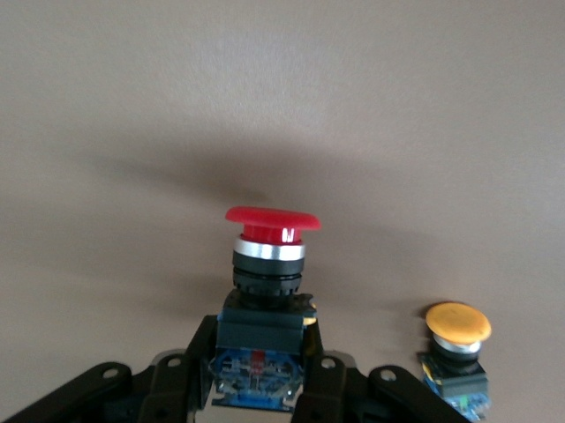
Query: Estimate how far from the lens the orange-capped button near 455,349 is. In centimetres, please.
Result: About 22.3 cm.
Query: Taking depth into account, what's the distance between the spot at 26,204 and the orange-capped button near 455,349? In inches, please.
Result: approx 11.4 in
